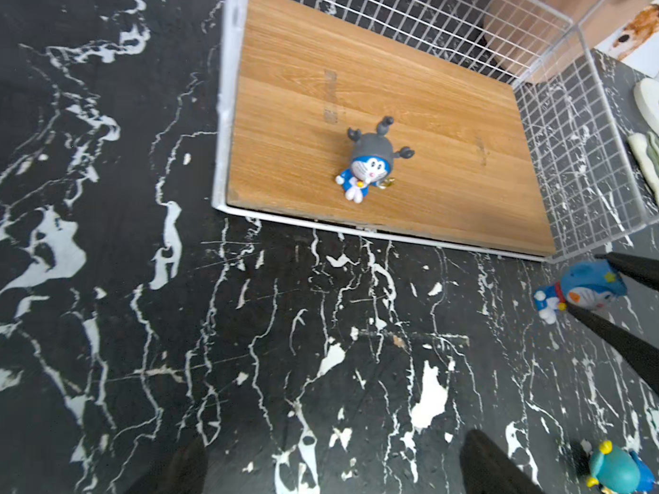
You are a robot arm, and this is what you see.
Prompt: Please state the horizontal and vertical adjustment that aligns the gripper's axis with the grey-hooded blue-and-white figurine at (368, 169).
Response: Shift 0.021 metres right and 0.049 metres up.

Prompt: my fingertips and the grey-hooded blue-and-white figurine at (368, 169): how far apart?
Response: Something like 0.150 metres.

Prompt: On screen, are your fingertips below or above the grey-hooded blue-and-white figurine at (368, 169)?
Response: The fingertips appear below the grey-hooded blue-and-white figurine at (368, 169) in the photo.

